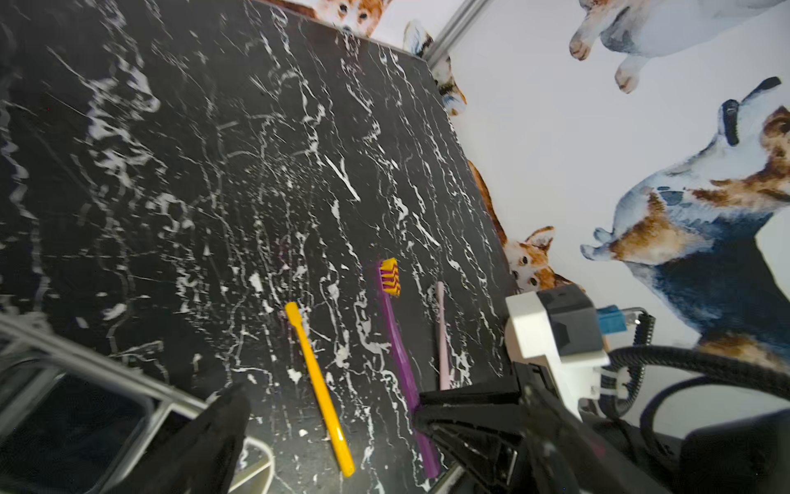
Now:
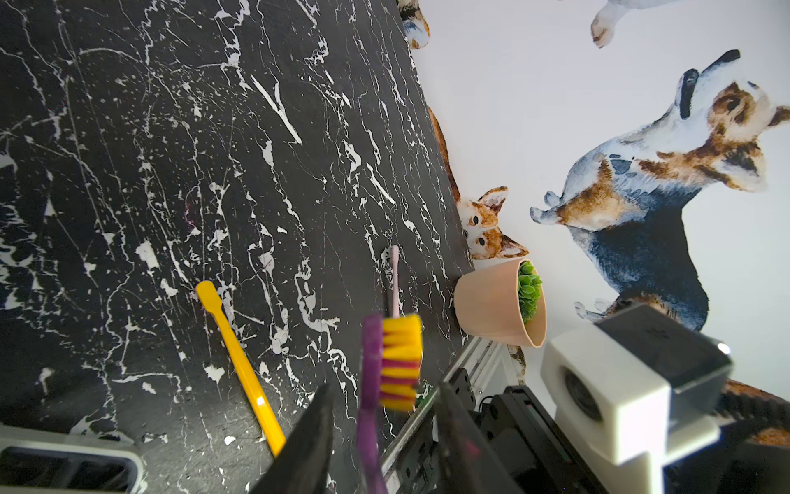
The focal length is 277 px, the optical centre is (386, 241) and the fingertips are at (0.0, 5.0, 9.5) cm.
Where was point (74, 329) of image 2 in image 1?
[213, 330]
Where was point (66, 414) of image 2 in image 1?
[205, 387]
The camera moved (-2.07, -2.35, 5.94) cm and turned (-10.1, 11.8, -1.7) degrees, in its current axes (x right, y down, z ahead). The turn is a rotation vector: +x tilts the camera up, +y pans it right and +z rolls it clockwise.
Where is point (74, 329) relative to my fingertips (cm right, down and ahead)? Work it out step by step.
Match in image 1: (213, 330)
Lens distortion: small
With the camera's turn undone = (213, 330) rotated by (10.1, -11.8, 1.7) degrees = (129, 282)
Disparity in x = 129 - 74 = 55 px
Pixels from centre = 129 - 386 = -257 px
Depth = (focal length * move right - pixels from centre * move ahead) / disparity = (277 * (-2.07) - (-257) * 5.94) / 55 = (-573.39 - (-1526.58)) / 55 = 953.19 / 55 = 17.3 cm
Right of the camera ~ -19.6 cm
Down from the camera ~ 5.2 cm
Offset = (right, down, depth) - fingertips = (-19.6, 5.2, 17.3) - (0.0, 5.0, 9.5) = (-19.6, 0.2, 7.8) cm
Would the fingertips close on that exact spot? no
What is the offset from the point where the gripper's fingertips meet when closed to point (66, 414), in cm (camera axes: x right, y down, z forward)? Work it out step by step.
Match in image 1: (205, 387)
Lens distortion: small
With the camera's turn undone = (205, 387) rotated by (10.1, -11.8, 1.7) degrees = (125, 342)
Disparity in y = 342 - 414 = -72 px
Pixels from centre = 342 - 241 = 101 px
Depth = (focal length * move down - pixels from centre * move ahead) / disparity = (277 * (-2.35) - 101 * 5.94) / (-72) = (-650.95 - 599.94) / (-72) = -1250.89 / (-72) = 17.4 cm
Right of the camera ~ -20.2 cm
Down from the camera ~ 10.2 cm
Offset = (right, down, depth) - fingertips = (-20.2, 10.2, 17.4) - (0.0, 5.0, 9.5) = (-20.2, 5.2, 7.9) cm
Would the fingertips close on that exact spot? no
